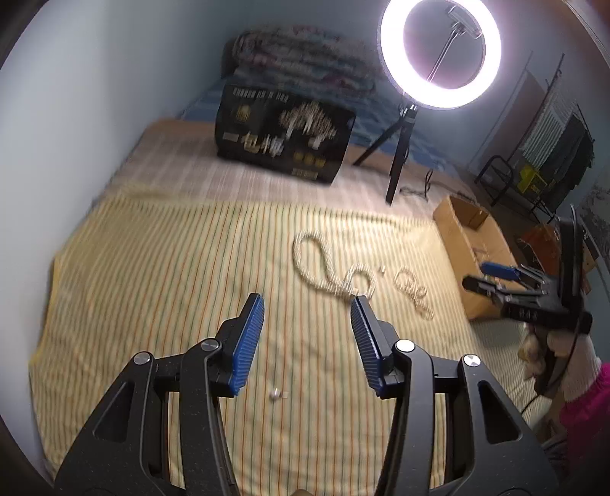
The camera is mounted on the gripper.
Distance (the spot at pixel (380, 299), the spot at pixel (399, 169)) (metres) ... 0.275
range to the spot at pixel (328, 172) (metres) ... 0.415
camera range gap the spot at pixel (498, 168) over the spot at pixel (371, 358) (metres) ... 1.559
